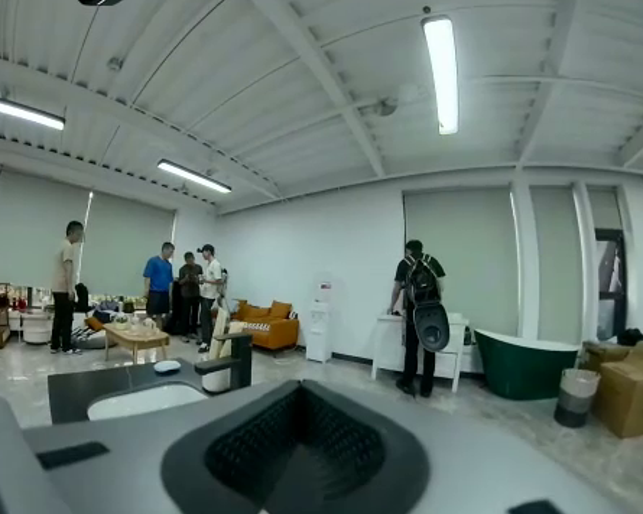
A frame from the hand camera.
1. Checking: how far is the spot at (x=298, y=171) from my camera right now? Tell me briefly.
Estimated at 3.36 metres.
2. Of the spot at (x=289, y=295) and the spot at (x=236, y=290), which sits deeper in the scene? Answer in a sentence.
The spot at (x=236, y=290) is further away.
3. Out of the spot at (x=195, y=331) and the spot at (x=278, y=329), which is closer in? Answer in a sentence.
The spot at (x=278, y=329) is closer to the camera.
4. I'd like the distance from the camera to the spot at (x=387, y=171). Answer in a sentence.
The camera is 3.01 metres from the spot at (x=387, y=171).
